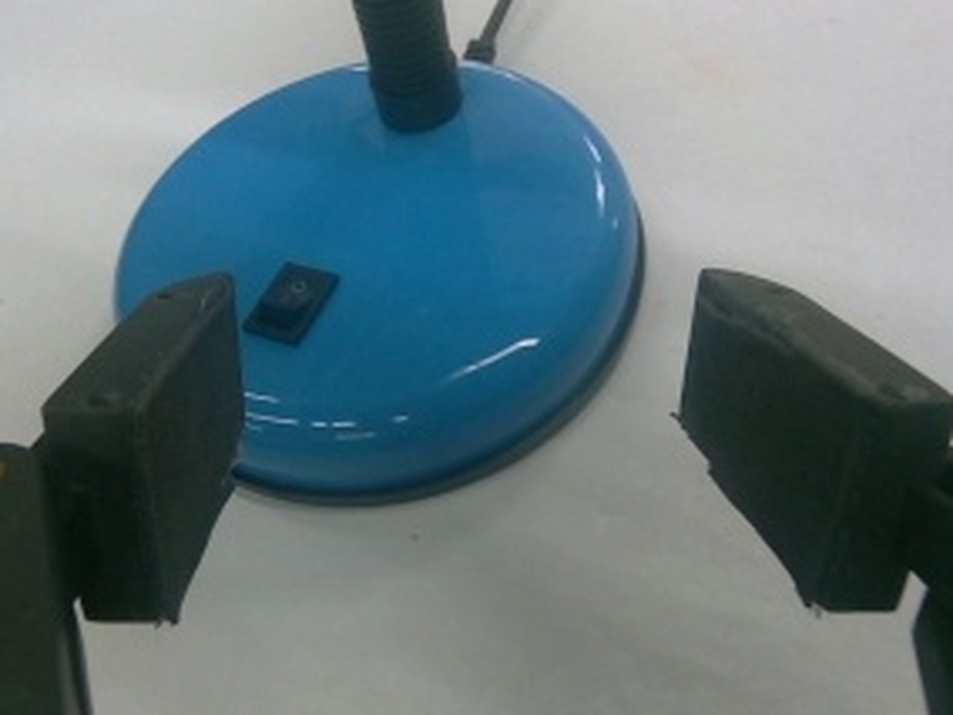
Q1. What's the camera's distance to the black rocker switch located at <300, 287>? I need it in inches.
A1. Roughly 6.8 in.

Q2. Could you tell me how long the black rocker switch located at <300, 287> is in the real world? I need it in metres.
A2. Roughly 0.020 m.

